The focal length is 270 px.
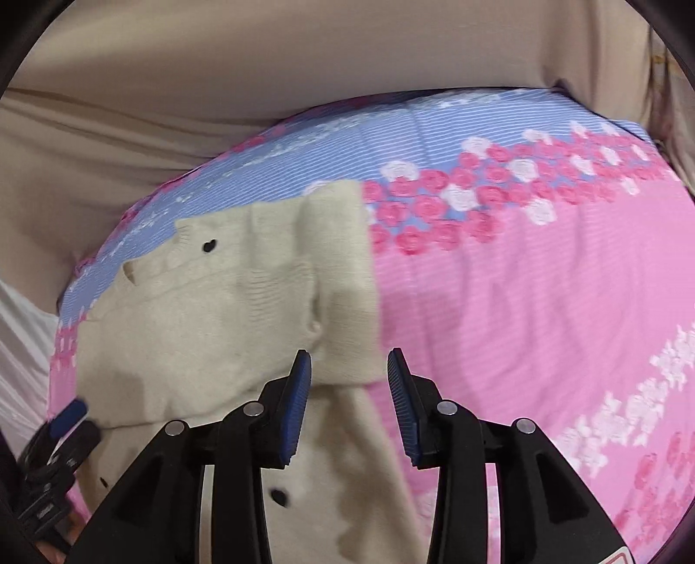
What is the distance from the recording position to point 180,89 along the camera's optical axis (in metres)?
0.244

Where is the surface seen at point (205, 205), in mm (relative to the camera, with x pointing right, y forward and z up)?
(-212, 345, 128)

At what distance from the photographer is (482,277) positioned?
0.196 metres

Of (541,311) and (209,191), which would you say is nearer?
(541,311)

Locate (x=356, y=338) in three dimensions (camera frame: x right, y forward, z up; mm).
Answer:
(5, 185, -32)

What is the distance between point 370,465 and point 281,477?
6.4 centimetres

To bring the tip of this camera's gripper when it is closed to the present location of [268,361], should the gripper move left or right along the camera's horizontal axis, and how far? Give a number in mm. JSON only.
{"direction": "left", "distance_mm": 62}

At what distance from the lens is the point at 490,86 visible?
0.280 m

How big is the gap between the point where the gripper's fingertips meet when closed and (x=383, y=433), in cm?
6.4

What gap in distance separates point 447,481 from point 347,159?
31.7cm

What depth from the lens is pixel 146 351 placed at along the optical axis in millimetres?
240

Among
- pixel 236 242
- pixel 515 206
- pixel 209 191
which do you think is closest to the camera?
pixel 515 206

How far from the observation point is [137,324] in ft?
0.859

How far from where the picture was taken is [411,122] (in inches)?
11.44

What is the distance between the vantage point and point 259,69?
248 millimetres

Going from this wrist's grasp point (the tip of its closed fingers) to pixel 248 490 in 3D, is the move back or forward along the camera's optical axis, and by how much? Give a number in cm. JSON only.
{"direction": "back", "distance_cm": 8.4}

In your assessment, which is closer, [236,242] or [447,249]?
[447,249]

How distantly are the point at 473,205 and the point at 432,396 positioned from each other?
20.1 cm

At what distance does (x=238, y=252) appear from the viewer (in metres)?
0.256

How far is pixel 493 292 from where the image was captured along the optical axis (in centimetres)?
18.9

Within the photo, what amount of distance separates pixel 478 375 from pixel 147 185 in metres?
0.653

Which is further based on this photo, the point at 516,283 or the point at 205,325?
the point at 205,325

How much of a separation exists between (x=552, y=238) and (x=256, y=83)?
40.4 centimetres

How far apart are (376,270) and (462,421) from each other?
166 millimetres

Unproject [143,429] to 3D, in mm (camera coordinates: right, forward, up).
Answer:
(-222, 200, -148)

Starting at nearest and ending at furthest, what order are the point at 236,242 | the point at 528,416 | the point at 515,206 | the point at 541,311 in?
the point at 528,416
the point at 541,311
the point at 515,206
the point at 236,242

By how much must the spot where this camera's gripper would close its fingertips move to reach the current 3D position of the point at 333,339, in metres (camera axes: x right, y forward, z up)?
(-0.011, 0.059, 0.003)
